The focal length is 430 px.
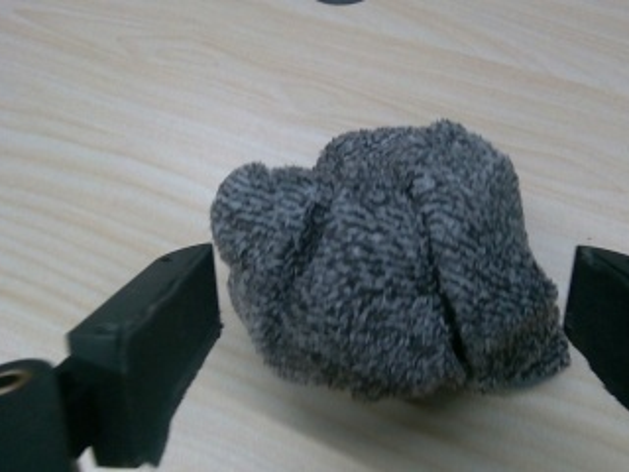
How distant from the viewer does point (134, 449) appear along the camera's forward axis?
6.8cm

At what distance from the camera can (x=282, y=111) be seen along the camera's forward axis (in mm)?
209

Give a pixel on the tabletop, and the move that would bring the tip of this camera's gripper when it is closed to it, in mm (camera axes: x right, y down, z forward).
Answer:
(85, 148), offset (-128, -49, 104)

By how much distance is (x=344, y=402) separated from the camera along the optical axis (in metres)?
0.149

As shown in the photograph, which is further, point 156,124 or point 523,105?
point 156,124

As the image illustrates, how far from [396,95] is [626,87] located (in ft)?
0.355

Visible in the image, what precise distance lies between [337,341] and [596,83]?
7.21 inches

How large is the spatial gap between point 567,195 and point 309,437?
0.139 metres

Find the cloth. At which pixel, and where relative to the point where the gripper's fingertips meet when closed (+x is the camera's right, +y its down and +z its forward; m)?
[390, 260], offset (-0.001, -0.001, -0.011)

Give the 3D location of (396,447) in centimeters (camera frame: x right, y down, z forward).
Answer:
(2.8, 7.1, 14.1)

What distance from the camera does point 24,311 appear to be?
0.599 feet

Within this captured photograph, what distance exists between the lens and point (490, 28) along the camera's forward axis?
21.4 cm

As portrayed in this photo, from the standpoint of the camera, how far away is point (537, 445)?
13.4cm

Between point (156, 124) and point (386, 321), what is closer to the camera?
point (386, 321)

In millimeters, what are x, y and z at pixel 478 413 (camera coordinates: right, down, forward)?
(56, 61, 141)

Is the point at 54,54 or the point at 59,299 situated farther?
the point at 54,54

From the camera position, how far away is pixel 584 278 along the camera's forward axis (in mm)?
86

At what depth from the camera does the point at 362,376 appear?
10.9 centimetres

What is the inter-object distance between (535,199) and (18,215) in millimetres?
227
